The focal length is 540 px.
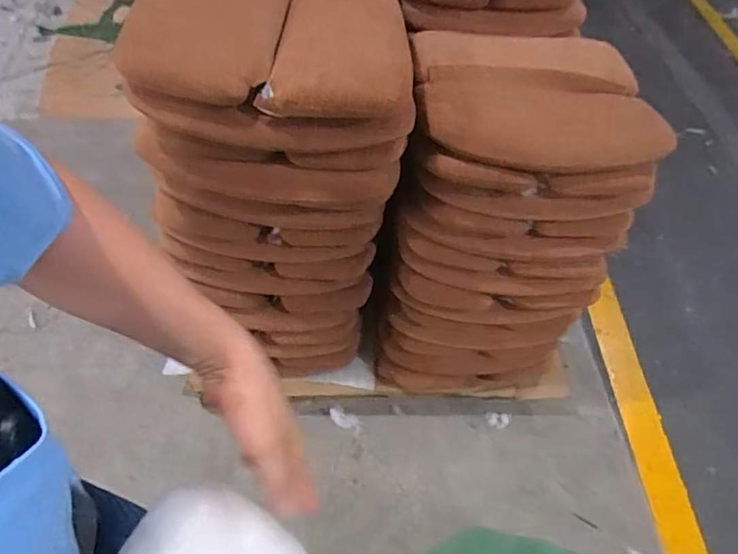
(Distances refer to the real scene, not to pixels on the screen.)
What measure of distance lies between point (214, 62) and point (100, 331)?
3.204ft

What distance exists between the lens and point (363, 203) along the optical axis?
3.117 feet

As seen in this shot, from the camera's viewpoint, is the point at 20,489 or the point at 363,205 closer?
the point at 20,489

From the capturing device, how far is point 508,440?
1467mm

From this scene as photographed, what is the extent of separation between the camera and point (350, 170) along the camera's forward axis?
2.904ft

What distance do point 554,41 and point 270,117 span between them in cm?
69.7

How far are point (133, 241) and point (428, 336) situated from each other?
3.112 ft

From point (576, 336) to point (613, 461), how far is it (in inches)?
15.31

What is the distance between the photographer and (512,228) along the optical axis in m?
1.04

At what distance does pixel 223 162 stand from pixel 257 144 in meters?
0.07

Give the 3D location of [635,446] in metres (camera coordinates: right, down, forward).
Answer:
(0.739, 0.469, 1.533)

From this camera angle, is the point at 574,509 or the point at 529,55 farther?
the point at 574,509

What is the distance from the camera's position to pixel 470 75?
1.03m

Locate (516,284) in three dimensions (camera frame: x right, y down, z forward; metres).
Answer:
(0.309, 0.015, 1.141)

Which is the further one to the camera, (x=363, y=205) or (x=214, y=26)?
(x=363, y=205)

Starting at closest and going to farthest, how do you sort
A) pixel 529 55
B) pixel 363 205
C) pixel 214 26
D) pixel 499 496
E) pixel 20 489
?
pixel 20 489 < pixel 214 26 < pixel 363 205 < pixel 529 55 < pixel 499 496

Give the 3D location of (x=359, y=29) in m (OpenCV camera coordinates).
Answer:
(-0.016, -0.407, 0.877)

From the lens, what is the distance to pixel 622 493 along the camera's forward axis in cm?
143.5

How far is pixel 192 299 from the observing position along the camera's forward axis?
1.427 feet

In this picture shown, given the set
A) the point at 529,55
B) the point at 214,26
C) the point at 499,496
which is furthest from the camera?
the point at 499,496

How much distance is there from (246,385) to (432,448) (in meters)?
1.11

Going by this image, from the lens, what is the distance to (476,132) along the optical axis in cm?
90.1

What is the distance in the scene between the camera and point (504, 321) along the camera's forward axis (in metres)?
1.26
